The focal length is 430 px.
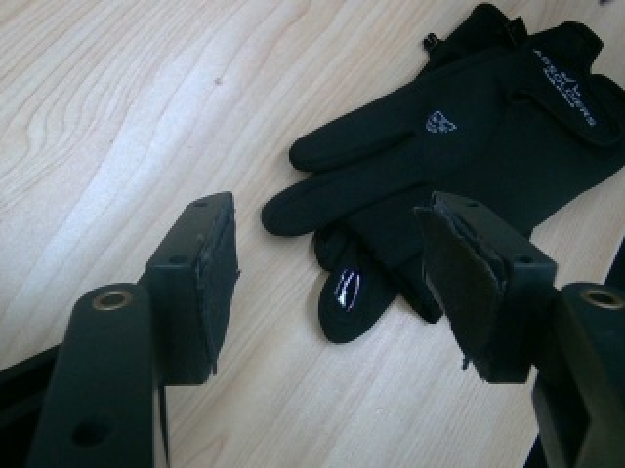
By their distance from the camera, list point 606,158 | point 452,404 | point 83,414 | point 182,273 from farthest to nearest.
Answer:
point 606,158, point 452,404, point 182,273, point 83,414

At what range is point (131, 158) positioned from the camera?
0.202 metres

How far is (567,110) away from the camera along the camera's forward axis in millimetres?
225

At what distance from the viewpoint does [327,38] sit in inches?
9.59

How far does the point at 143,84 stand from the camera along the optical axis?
0.213m

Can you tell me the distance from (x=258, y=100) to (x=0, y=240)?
0.449 ft

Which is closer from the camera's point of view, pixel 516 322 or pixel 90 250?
pixel 516 322

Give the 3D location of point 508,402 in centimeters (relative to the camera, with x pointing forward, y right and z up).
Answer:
(20.7, 9.5, -8.2)

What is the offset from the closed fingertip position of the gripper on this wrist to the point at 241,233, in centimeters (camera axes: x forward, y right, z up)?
(9.5, -3.7, -0.4)

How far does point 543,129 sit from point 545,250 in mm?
65

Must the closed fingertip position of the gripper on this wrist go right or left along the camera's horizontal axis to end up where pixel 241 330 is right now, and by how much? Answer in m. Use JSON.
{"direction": "left", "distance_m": 0.035}

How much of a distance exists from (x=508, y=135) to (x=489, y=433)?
15.1cm

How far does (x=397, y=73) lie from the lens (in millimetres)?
247

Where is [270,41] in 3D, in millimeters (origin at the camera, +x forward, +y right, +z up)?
(235, -24, 107)

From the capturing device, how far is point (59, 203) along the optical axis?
18.9cm

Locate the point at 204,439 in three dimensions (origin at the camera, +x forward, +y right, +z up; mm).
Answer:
(175, -45, -86)

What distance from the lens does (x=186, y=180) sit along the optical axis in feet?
0.670

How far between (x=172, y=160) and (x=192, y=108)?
1.22 inches

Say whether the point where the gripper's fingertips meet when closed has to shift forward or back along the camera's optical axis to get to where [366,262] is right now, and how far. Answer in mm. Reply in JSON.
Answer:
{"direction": "forward", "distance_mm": 91}

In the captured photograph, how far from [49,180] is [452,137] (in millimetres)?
196

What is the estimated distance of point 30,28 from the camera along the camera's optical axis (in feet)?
0.685

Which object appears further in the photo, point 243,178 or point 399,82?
point 399,82

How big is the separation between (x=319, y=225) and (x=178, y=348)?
0.128 metres

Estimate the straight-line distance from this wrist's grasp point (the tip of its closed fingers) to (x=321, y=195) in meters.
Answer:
0.098

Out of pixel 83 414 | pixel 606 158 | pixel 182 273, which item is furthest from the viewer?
pixel 606 158

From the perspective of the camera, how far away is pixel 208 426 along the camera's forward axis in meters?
0.177
